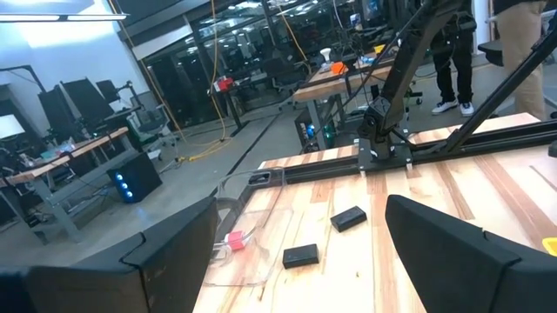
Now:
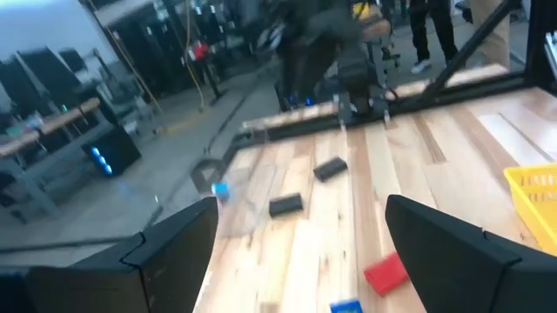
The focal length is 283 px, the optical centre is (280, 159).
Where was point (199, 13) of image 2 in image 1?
[227, 49]
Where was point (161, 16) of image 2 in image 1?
[191, 52]
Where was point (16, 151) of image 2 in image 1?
[47, 173]
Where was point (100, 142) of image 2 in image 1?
[125, 168]
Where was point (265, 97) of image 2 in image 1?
[285, 130]
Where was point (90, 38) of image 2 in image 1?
[125, 71]
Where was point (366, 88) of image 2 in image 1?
[388, 134]
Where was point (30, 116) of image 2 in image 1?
[65, 142]
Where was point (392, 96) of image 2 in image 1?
[415, 141]
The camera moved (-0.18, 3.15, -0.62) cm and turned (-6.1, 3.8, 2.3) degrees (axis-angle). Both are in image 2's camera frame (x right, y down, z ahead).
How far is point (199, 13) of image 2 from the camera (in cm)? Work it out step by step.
Same point in image 1: (227, 49)
Lens distortion: small
With the camera's turn undone = (227, 49) rotated by (6.1, -3.8, -2.3) degrees = (199, 13)
Parallax in x = 199 - 199 = 0 px, too small to triangulate
Estimated depth ≈ 447.5 cm
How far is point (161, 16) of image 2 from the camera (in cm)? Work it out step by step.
Same point in image 1: (191, 52)
Lens distortion: small
With the camera's turn undone = (191, 52) rotated by (6.1, -3.8, -2.3) degrees = (160, 17)
Parallax in x = 160 - 161 = -1 px, too small to triangulate
Estimated depth ≈ 443.5 cm
